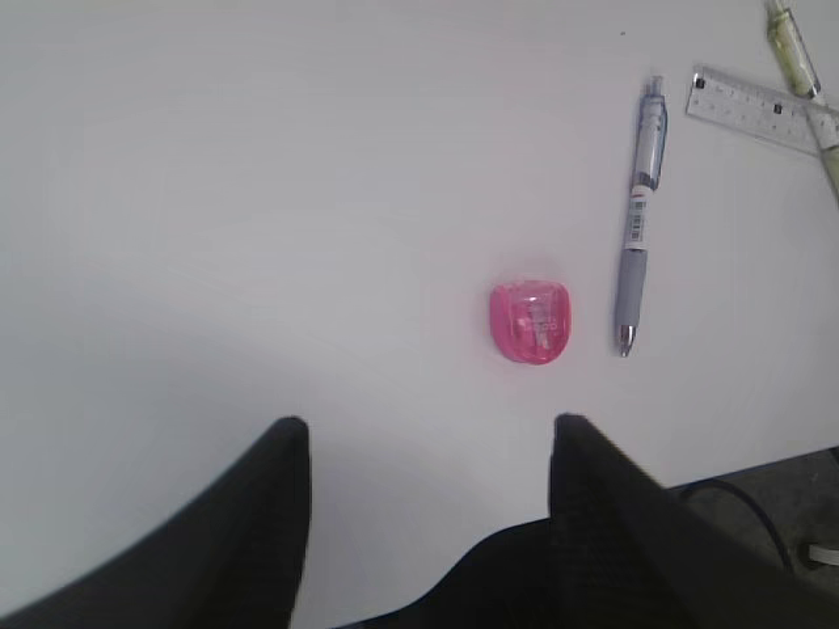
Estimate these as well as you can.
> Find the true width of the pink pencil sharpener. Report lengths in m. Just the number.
0.038
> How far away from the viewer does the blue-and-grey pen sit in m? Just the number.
0.341
